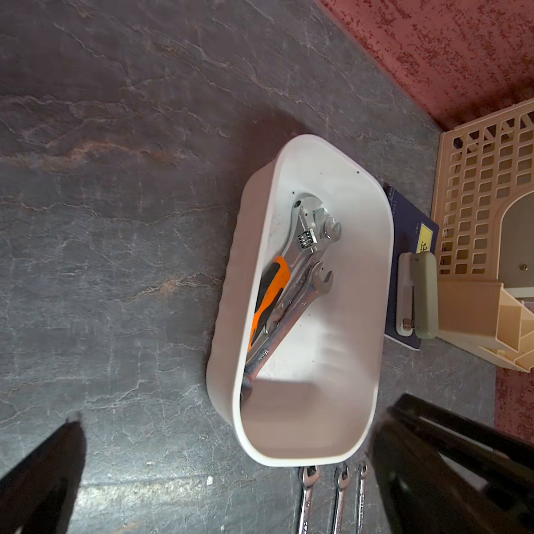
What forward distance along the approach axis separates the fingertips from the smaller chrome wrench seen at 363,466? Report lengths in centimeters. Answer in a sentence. The forward distance from the fingertips along the approach axis to the smaller chrome wrench seen at 363,466 is 16.5 cm.
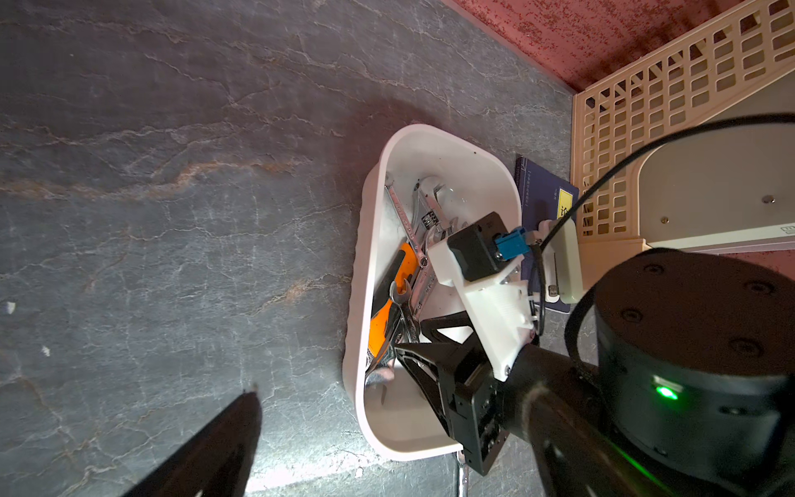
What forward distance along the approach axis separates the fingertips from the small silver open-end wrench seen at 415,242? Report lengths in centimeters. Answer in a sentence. The forward distance from the fingertips along the approach axis to the small silver open-end wrench seen at 415,242 is 19.5 cm.
